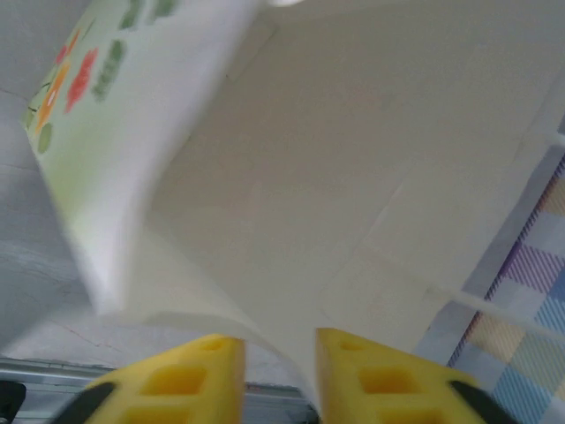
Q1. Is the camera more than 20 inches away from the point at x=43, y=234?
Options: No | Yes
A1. No

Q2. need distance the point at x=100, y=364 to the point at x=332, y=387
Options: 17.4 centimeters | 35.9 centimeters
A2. 35.9 centimeters

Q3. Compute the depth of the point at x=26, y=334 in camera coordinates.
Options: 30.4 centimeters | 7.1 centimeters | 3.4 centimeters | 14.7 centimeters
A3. 30.4 centimeters

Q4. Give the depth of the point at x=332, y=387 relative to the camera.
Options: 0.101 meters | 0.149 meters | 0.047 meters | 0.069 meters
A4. 0.069 meters

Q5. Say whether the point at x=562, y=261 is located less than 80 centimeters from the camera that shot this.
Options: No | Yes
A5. Yes

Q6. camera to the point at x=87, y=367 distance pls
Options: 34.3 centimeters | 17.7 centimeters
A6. 34.3 centimeters

